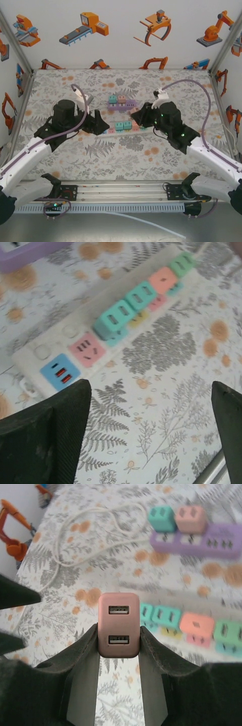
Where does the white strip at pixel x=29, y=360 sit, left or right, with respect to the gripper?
left
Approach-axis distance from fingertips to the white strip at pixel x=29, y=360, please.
86 millimetres
